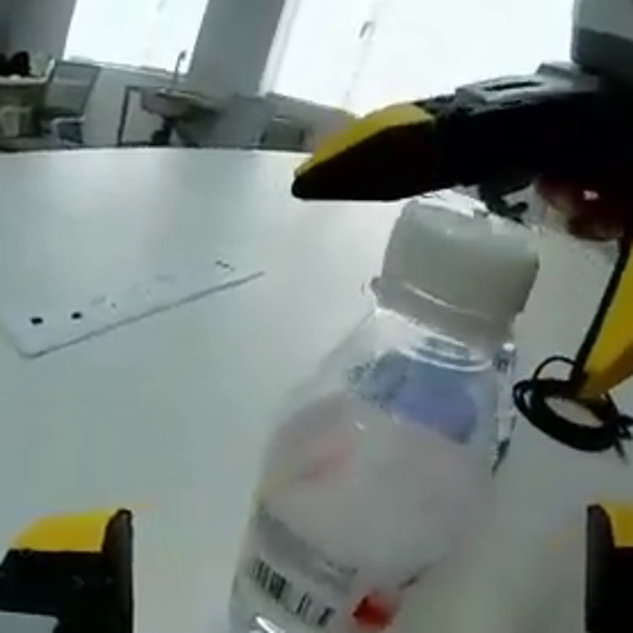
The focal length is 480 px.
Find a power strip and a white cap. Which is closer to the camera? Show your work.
Power strip: pixel (39, 331), depth ≈ 29.2 cm
White cap: pixel (461, 272), depth ≈ 8.8 cm
Compare the depths: 8.8 < 29.2
Answer: white cap
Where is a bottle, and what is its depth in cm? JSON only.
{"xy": [383, 445], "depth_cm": 9.7}
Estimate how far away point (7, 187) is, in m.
0.525
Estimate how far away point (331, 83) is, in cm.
264.3
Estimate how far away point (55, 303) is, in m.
0.331
